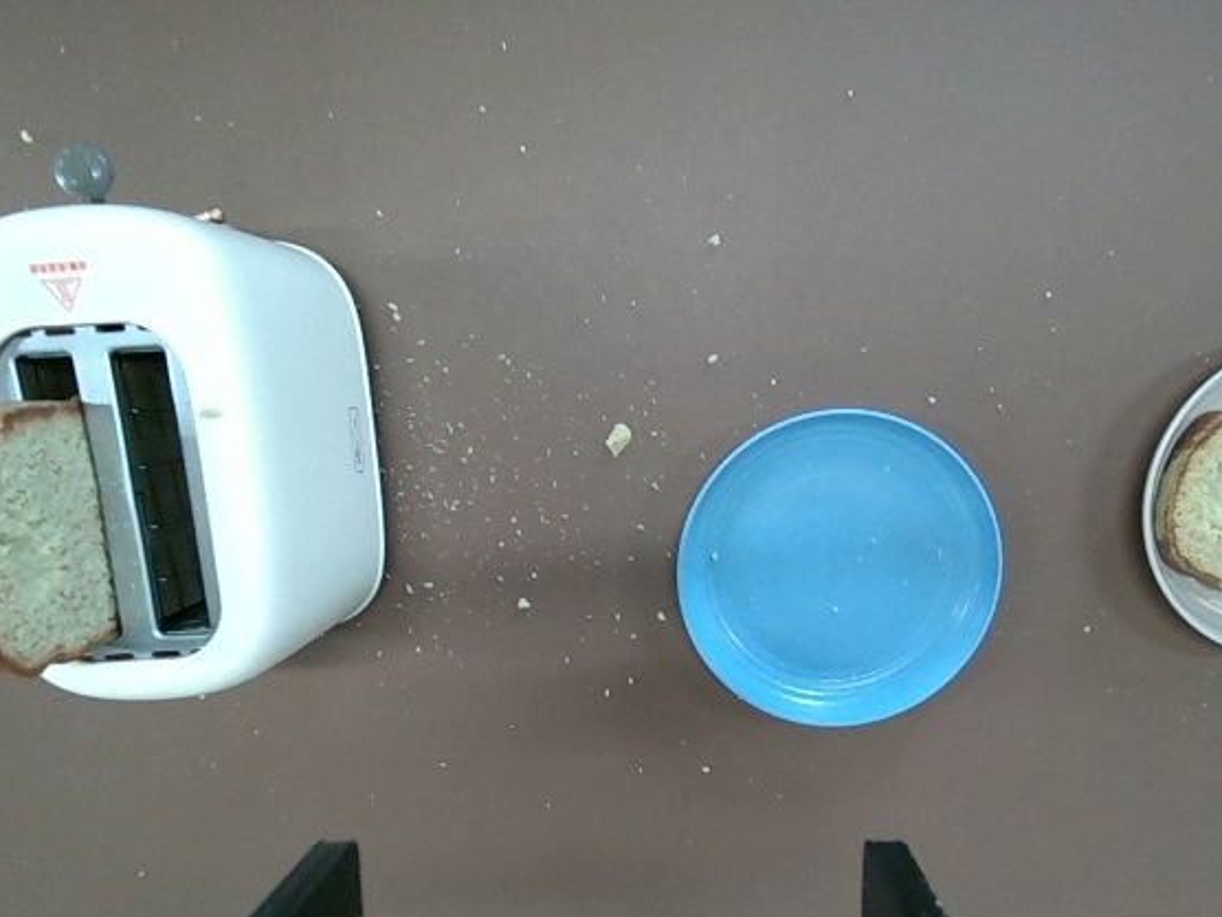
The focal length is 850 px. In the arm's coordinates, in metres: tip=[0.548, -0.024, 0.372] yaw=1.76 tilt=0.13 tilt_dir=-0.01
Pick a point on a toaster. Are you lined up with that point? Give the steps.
Toaster: pixel (205, 339)
Going straight down, the gripper lands at: (667, 509)
Offset right in the picture ≈ -0.190 m
Offset up in the picture ≈ 0.107 m
Picture right, in the arm's axes = (cos(yaw), sin(yaw)) = (cos(1.76), sin(1.76)) = (-0.188, 0.982)
Picture up, in the arm's axes = (-sin(yaw), cos(yaw)) = (-0.982, -0.188)
Move = offset right · picture right + offset up · picture up = -0.190 · (-0.188, 0.982) + 0.107 · (-0.982, -0.188) = (-0.069, -0.207) m
New position = tip + move = (0.548, -0.024) + (-0.069, -0.207) = (0.479, -0.231) m
Distance to move = √((-0.069)² + (-0.207)²) = 0.218 m
Lined up (within 0.02 m)? 0.218 ≥ 0.02, so no
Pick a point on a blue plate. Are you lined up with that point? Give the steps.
Blue plate: pixel (840, 561)
Going straight down, the gripper lands at: (667, 509)
Offset right in the picture ≈ 0.108 m
Offset up in the picture ≈ -0.033 m
Picture right, in the arm's axes = (cos(yaw), sin(yaw)) = (cos(1.76), sin(1.76)) = (-0.188, 0.982)
Picture up, in the arm's axes = (-sin(yaw), cos(yaw)) = (-0.982, -0.188)
Move = offset right · picture right + offset up · picture up = 0.108 · (-0.188, 0.982) + (-0.033) · (-0.982, -0.188) = (0.012, 0.112) m
New position = tip + move = (0.548, -0.024) + (0.012, 0.112) = (0.560, 0.088) m
Distance to move = √(0.012² + 0.112²) = 0.113 m
Lined up (within 0.02 m)? 0.113 ≥ 0.02, so no
